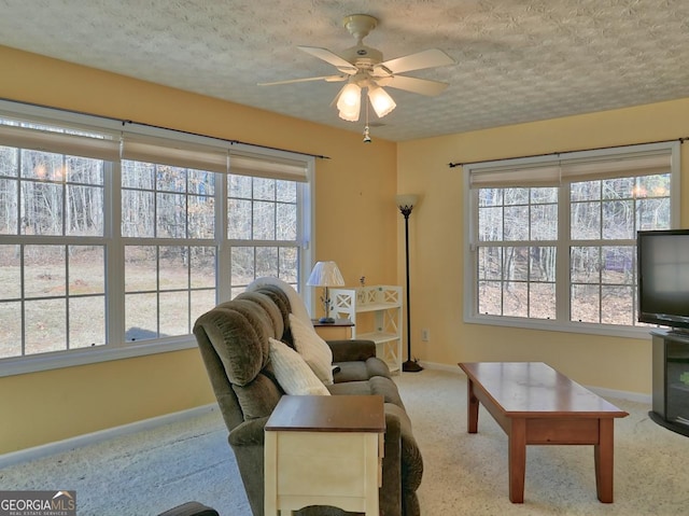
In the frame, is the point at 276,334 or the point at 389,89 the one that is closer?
the point at 276,334

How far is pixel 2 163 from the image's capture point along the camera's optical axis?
8.92 ft

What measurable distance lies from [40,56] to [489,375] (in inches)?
135

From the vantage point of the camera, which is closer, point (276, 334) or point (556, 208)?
point (276, 334)

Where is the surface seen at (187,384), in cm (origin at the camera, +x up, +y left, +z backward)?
(-96, 120, -350)

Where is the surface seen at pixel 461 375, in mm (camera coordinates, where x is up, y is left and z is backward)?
(-1187, -1182, -4641)

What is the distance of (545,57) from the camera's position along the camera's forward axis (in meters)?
2.81

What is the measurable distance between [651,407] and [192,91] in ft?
14.2

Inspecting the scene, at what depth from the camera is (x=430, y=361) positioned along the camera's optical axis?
499cm

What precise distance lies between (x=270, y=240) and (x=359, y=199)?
3.88 ft

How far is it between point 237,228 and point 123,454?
6.03ft

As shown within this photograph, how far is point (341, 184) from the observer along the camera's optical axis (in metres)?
4.65

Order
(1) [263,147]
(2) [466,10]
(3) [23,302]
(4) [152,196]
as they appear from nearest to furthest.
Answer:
(2) [466,10]
(3) [23,302]
(4) [152,196]
(1) [263,147]

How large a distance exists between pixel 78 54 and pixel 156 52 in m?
0.49

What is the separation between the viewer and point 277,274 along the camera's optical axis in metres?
4.18

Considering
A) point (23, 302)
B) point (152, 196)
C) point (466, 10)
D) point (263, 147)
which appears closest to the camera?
point (466, 10)

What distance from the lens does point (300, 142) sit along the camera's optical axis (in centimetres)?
428

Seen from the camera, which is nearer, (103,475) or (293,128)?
(103,475)

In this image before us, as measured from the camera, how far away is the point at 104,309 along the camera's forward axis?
3127 millimetres

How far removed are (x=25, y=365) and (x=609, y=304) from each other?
14.6 feet

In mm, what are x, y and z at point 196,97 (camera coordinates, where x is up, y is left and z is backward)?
(1232, 1137, -3521)

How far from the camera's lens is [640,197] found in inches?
153

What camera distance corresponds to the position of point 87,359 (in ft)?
9.84
